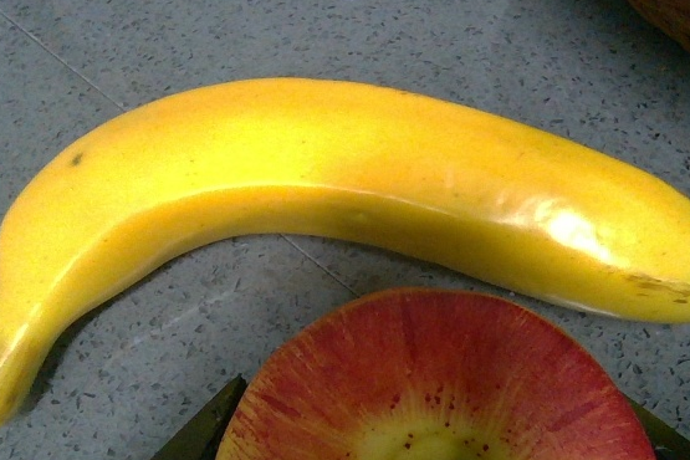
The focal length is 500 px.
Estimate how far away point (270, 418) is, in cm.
6.6
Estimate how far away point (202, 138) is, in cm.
12.3
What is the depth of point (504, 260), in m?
0.115
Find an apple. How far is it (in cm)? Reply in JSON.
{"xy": [449, 446], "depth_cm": 6.5}
